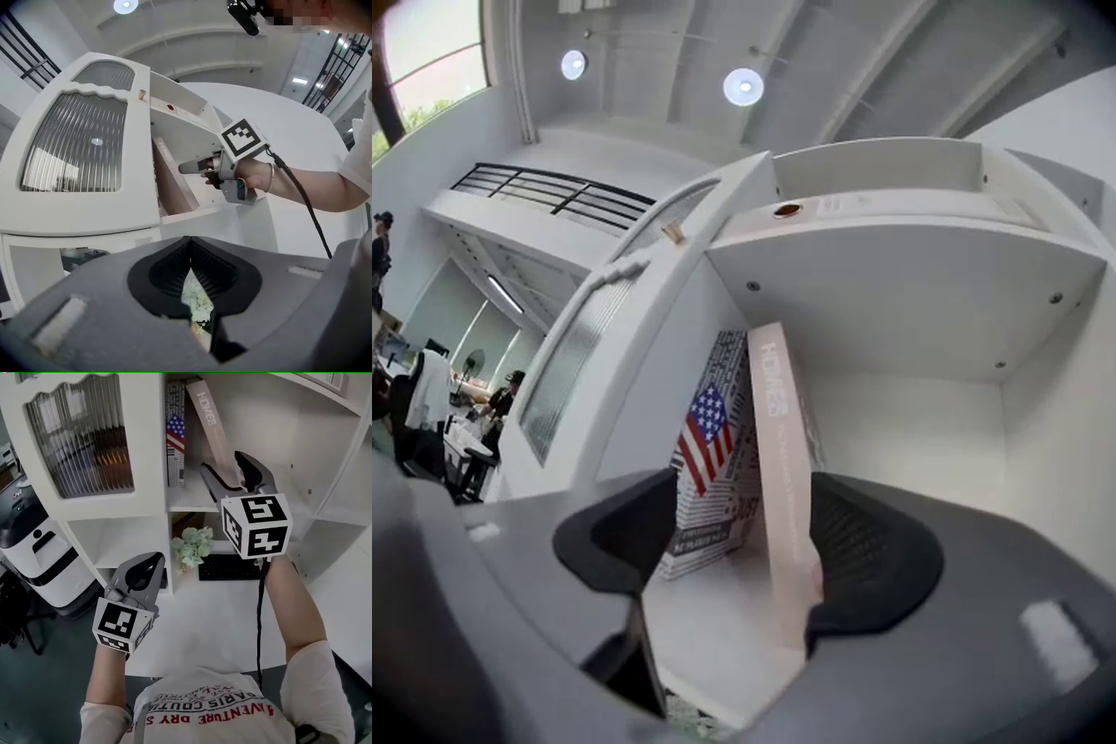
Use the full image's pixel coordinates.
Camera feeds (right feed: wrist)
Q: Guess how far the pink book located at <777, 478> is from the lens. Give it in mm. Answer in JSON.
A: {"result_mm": 148}
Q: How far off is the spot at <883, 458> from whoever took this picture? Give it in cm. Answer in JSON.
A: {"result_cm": 26.2}
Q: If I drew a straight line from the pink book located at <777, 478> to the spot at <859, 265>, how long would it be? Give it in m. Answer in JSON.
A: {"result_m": 0.188}
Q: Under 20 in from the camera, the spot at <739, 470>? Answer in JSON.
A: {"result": true}
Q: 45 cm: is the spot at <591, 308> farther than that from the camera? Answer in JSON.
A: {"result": false}
